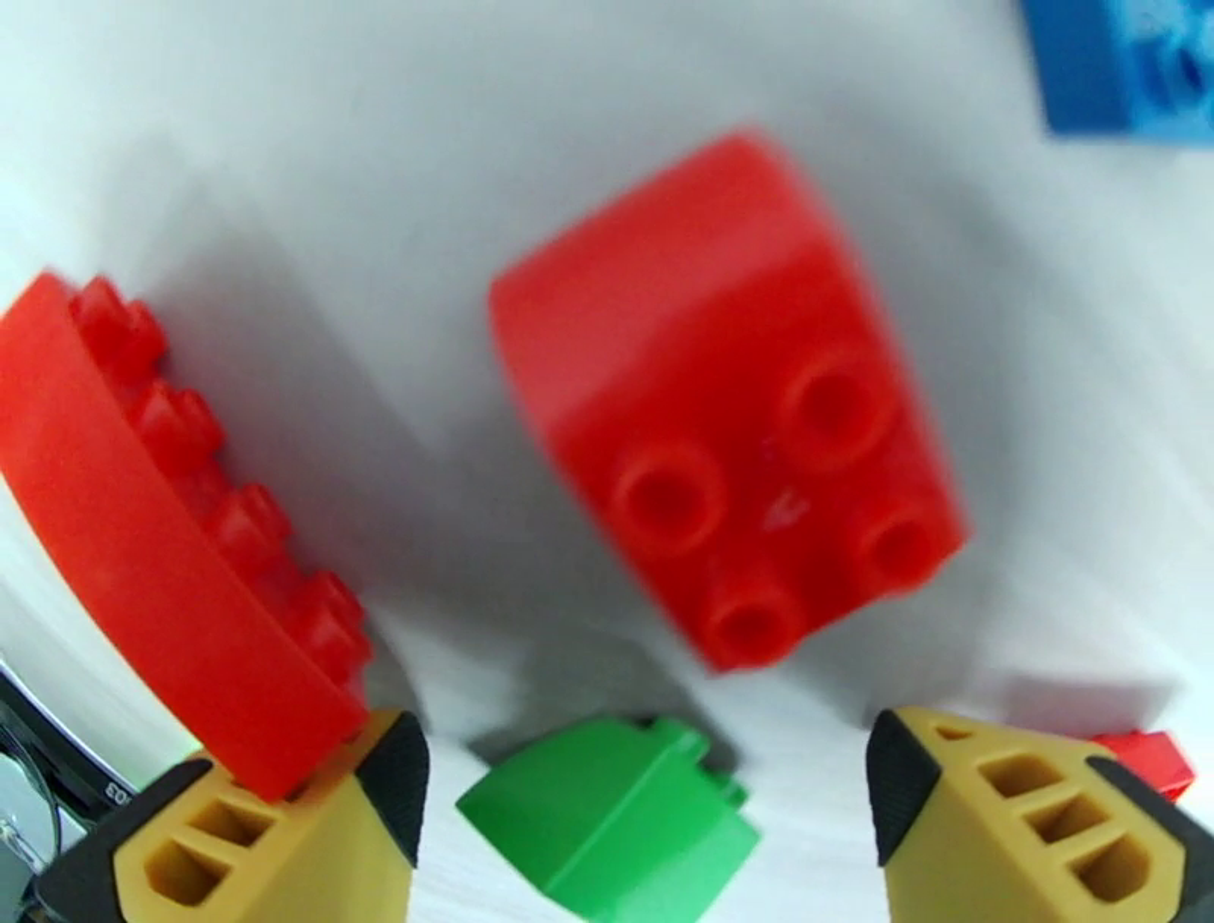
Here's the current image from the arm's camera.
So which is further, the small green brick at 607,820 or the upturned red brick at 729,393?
the small green brick
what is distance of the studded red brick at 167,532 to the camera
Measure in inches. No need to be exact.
approx. 2 inches
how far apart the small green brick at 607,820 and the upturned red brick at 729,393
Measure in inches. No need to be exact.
approx. 2 inches
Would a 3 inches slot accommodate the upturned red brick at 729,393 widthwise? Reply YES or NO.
YES
